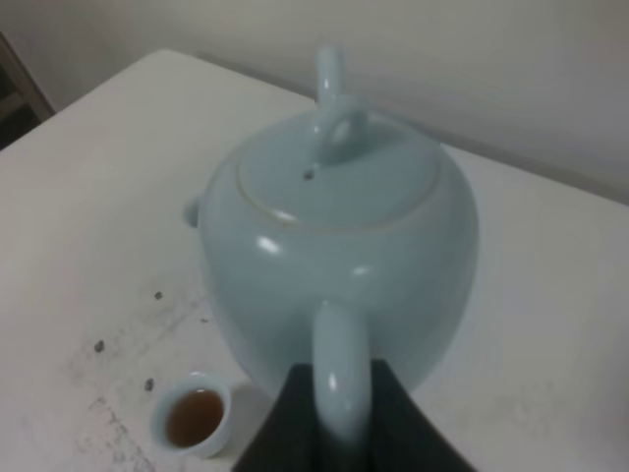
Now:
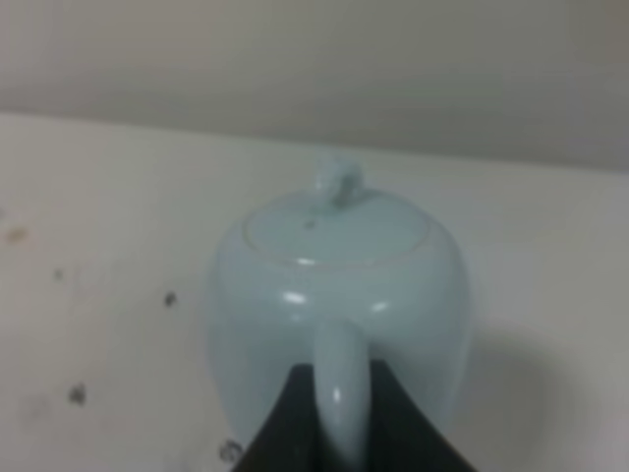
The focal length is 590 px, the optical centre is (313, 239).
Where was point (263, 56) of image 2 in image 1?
[509, 90]
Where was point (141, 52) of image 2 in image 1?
[392, 64]
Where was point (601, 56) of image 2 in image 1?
out of view
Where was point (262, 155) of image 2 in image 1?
[495, 192]
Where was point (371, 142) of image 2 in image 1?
[605, 183]
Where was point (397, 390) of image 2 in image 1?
on the gripper
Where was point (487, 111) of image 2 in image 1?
out of view
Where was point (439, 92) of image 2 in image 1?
out of view
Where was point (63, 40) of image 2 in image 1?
[324, 42]
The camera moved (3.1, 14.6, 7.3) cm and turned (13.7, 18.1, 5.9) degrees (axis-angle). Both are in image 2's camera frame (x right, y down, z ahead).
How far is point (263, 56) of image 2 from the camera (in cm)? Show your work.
In image 1: (509, 90)
Lens distortion: small
Without the rotation = (509, 90) rotated by (-13.7, -18.1, -5.9) degrees = (305, 230)
Parallax in y = 230 - 56 = 174 px
Pixels from centre = 230 - 239 = -9 px
Depth = (focal length × move down - pixels from centre × move ahead) / parallax = (590 × 14.6 - (-9) × 7.3) / 174 = (8614 - (-65.7)) / 174 = 8679.7 / 174 = 49.9 cm
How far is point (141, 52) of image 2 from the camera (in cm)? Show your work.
In image 1: (392, 64)
Lens distortion: small
Without the rotation = (392, 64) rotated by (-13.7, -18.1, -5.9) degrees = (193, 212)
Parallax in y = 212 - 52 = 160 px
Pixels from centre = 212 - 239 = -27 px
Depth = (focal length × move down - pixels from centre × move ahead) / parallax = (590 × 14.6 - (-27) × 7.3) / 160 = (8614 - (-197.1)) / 160 = 8811.1 / 160 = 55.1 cm
